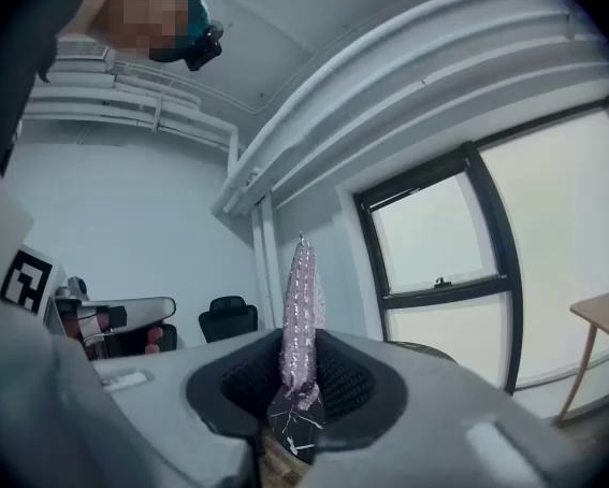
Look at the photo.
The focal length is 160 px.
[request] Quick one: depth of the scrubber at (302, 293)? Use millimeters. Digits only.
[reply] 108
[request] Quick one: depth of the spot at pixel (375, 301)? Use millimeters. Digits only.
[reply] 1088
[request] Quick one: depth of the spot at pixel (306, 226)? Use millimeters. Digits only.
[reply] 1343
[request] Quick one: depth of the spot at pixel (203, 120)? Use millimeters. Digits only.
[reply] 1175
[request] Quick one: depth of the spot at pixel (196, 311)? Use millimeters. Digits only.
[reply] 1170
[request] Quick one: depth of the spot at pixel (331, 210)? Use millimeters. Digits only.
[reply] 1152
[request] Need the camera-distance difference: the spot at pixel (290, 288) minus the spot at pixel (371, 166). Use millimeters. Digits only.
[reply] -828
